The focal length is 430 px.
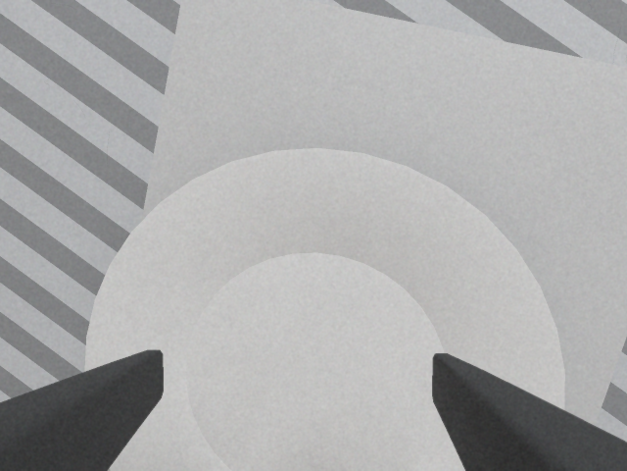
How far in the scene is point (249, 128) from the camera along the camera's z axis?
227mm

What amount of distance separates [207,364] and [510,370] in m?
0.161

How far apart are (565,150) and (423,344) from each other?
0.120 metres

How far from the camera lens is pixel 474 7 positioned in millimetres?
207

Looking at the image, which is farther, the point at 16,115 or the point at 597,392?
the point at 16,115

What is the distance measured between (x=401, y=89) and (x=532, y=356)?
0.147 metres

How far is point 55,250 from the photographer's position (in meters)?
0.249

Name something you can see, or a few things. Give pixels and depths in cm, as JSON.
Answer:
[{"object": "plate", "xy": [315, 316], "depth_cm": 23.0}]

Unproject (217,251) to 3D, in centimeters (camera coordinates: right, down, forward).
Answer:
(-5.1, 0.9, 22.7)

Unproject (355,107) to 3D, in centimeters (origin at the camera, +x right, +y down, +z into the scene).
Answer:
(2.1, -6.5, 21.9)

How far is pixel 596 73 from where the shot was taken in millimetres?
204

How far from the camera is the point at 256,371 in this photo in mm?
238

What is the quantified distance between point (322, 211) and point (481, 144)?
86 mm

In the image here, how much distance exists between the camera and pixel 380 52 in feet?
0.704

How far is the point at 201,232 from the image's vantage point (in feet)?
0.736

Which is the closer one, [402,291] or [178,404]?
[402,291]

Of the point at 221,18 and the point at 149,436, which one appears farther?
the point at 149,436

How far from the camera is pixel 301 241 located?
0.224 m
